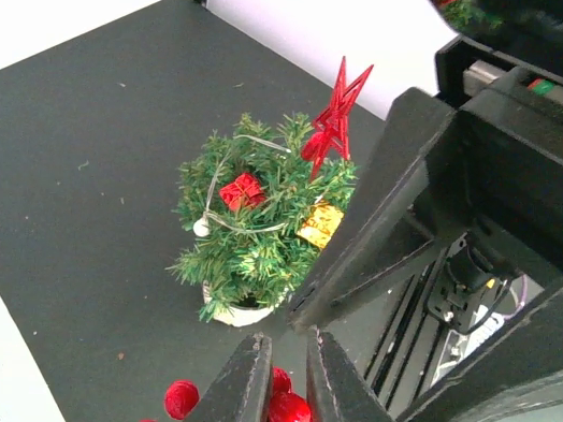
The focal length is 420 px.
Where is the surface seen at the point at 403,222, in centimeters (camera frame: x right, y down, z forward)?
(4.3, 0.4, 15.0)

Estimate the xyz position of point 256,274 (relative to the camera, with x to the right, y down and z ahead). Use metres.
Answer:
(-0.020, 0.049, 0.331)

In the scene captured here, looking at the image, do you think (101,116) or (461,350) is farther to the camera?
(101,116)

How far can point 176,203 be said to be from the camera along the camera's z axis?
61.7cm

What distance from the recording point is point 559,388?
107 mm

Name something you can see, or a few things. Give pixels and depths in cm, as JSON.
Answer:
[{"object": "red berry sprig", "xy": [289, 416], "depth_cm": 8.9}]

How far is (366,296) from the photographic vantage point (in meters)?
0.141

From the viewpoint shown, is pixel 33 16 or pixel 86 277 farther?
pixel 33 16

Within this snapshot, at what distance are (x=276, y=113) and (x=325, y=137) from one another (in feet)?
1.684

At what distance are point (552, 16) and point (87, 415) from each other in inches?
20.07

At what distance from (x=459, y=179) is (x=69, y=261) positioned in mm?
513

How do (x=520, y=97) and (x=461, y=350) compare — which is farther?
(x=461, y=350)

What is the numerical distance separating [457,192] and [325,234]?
22.4 cm

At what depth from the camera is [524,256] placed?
0.134m

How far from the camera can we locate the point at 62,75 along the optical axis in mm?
700

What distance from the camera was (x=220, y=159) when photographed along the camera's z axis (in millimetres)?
382

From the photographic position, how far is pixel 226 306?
38.3cm

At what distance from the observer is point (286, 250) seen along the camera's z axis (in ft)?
1.183
